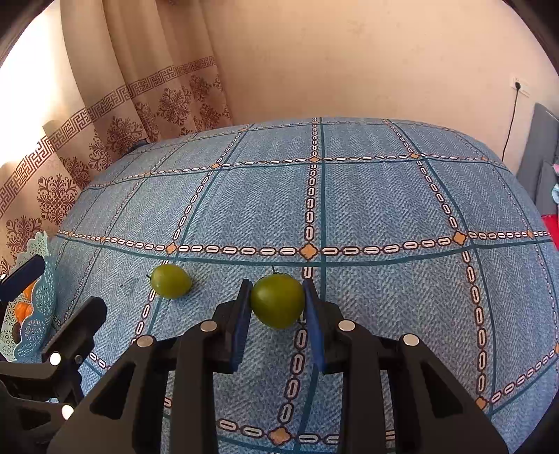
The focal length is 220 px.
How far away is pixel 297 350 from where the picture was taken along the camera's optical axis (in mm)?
114

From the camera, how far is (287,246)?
0.165m

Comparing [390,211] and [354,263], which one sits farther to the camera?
[390,211]

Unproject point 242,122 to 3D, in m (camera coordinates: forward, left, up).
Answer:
(0.948, 0.169, 0.525)

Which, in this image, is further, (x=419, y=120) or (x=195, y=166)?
(x=419, y=120)

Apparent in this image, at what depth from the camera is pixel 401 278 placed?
12.7 cm

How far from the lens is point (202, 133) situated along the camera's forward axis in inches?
15.07

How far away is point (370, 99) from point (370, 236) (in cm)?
86.5

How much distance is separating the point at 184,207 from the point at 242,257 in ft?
0.333

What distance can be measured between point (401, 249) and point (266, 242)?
0.344 ft

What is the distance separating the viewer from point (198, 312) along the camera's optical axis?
14.1 cm

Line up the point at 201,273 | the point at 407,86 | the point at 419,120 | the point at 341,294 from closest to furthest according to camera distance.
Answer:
the point at 341,294
the point at 201,273
the point at 407,86
the point at 419,120

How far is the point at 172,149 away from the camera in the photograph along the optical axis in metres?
0.351

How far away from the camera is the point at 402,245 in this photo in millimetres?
142

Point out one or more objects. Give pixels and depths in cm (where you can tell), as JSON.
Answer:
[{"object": "blue patterned cloth", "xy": [384, 209], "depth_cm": 16.8}, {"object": "basket", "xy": [38, 290]}]

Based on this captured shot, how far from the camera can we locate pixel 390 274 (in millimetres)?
131

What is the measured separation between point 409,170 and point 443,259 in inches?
4.51

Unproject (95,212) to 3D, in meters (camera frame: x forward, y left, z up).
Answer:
(0.257, 0.294, 0.029)
